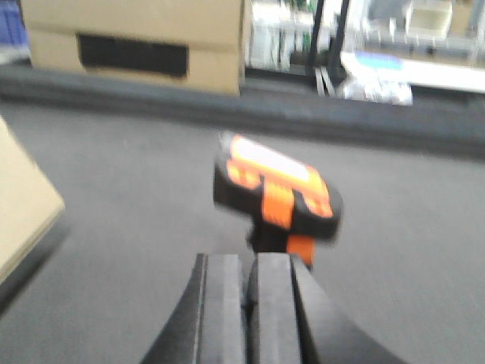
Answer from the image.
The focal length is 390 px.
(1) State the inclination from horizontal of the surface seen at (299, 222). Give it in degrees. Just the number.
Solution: 81
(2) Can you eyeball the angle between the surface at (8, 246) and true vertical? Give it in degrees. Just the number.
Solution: 21
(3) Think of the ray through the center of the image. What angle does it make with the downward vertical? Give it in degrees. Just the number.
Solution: 63
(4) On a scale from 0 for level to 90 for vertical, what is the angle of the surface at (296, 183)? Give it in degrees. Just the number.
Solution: 26
